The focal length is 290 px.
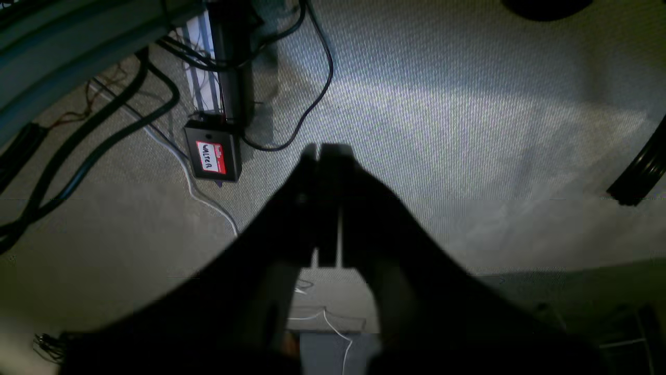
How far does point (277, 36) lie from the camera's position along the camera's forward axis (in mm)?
459

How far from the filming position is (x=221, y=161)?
552 millimetres

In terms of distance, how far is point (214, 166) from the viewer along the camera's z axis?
22.09 inches

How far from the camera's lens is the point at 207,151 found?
53.9cm
